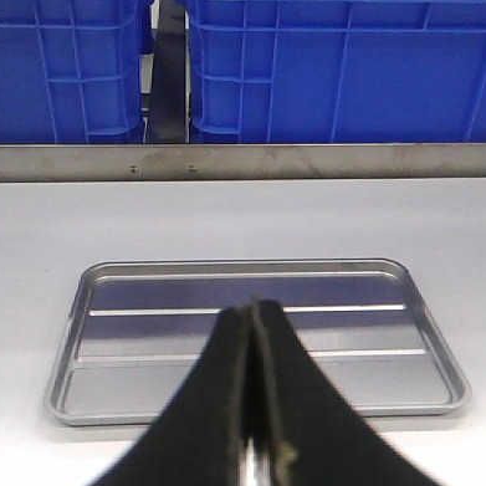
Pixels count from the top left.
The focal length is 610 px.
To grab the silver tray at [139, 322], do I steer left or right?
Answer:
left
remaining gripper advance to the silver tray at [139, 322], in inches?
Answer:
9.8
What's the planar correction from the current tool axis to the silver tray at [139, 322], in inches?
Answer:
left by 2.8, then down by 6.2
